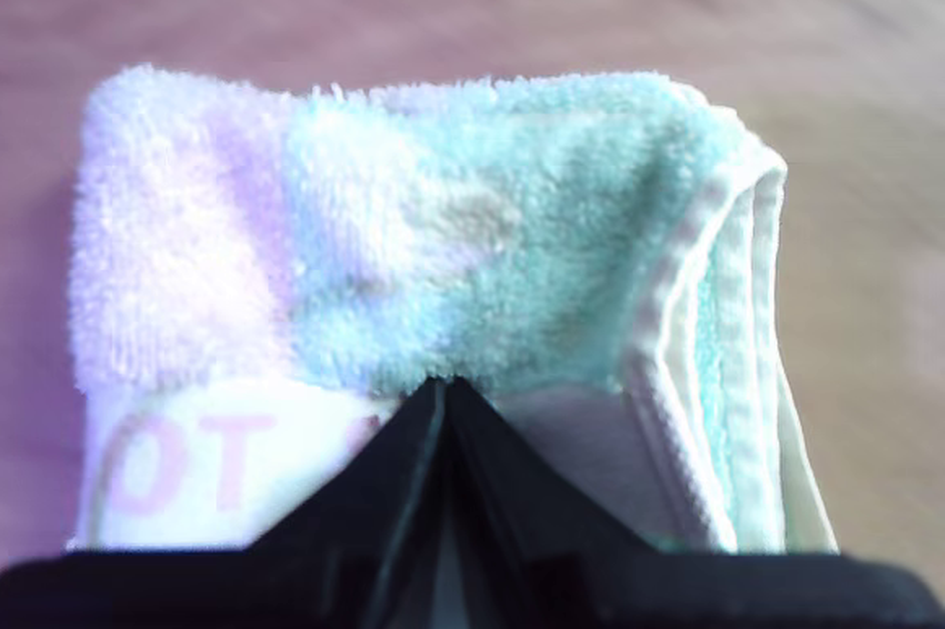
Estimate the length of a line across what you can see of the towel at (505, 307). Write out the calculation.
Real span ≈ 11.7 cm
Edge pixels: (72, 306), (773, 309)
Apparent span = sqrt((773 - 72)^2 + (309 - 306)^2) = 701 px
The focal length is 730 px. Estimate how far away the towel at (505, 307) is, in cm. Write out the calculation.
Distance = focal length * real span / apparent span = 730 * 11.7 / 701 = 12.2 cm
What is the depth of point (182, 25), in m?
0.151
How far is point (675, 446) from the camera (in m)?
0.105
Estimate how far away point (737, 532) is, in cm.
11.1
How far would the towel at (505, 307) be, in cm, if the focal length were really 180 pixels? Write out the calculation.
Distance = focal length * real span / apparent span = 180 * 11.7 / 701 = 3.0 cm
